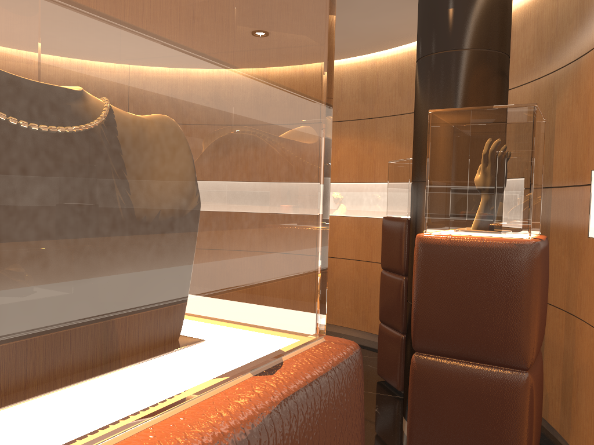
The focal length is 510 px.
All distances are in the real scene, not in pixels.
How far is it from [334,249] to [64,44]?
6144 mm

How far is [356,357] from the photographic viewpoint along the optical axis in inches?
16.8

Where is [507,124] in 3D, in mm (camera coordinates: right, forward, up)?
(790, 1931, 369)

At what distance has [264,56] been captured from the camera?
34 cm

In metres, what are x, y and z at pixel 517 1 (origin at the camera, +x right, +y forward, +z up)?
(1.81, 4.22, 1.81)

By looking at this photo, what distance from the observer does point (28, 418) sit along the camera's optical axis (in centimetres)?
21

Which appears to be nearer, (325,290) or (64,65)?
(64,65)

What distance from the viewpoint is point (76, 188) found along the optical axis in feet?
0.73

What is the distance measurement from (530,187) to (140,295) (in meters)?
1.90

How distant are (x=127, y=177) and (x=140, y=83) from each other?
0.15ft

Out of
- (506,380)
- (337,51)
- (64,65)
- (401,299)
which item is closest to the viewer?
(64,65)

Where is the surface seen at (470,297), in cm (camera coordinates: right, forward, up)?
(66, 197, -29)

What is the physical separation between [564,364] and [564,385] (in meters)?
0.13

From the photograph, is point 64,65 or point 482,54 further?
point 482,54

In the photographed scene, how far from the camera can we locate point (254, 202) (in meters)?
0.34

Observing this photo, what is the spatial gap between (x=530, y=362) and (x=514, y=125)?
0.88m

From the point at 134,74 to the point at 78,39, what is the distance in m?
0.03

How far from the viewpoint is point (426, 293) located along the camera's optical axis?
2058 millimetres

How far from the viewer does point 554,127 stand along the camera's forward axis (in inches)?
144

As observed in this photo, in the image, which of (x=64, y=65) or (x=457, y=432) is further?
(x=457, y=432)

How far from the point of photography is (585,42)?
326 cm

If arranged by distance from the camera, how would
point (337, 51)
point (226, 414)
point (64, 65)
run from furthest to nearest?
point (337, 51) → point (226, 414) → point (64, 65)

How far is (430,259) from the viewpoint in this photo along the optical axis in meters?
2.05
